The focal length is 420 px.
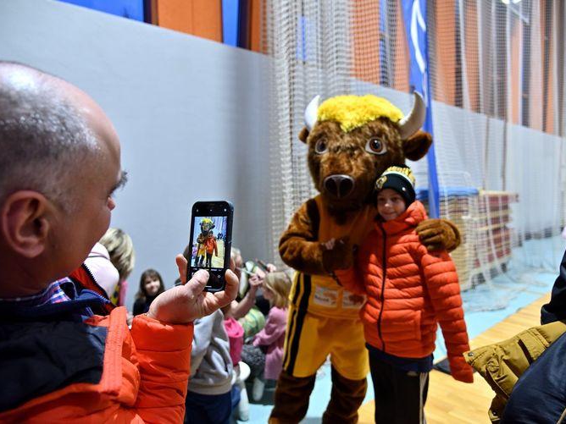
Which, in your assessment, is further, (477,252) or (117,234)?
(477,252)

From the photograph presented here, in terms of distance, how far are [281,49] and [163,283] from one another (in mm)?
1459

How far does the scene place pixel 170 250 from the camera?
2.28m

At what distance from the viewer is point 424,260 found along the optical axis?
134 centimetres

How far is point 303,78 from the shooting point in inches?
96.2

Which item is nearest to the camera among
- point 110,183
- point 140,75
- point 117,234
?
point 110,183

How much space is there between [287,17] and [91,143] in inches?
86.0

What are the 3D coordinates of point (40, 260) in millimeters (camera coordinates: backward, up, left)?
(-456, -53, 267)

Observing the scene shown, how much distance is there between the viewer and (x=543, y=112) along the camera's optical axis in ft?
13.8

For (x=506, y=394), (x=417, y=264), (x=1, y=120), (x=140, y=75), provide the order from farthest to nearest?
(x=140, y=75) → (x=417, y=264) → (x=506, y=394) → (x=1, y=120)

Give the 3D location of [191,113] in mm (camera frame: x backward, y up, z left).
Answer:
(-2318, 544, 505)

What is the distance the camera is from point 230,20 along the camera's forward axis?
249 cm

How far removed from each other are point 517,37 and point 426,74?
1734 mm

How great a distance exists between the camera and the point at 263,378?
2.12 meters

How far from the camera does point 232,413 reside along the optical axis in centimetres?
186

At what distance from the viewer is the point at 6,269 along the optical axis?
0.44 metres

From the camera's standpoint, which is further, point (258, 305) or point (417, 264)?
point (258, 305)

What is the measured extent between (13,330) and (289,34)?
2.30 meters

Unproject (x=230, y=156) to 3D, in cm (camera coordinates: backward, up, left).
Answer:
(-250, 33, 31)

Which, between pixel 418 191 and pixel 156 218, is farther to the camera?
pixel 418 191

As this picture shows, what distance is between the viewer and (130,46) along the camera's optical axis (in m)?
2.07

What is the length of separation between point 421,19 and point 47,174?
267 centimetres

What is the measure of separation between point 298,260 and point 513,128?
3294 millimetres
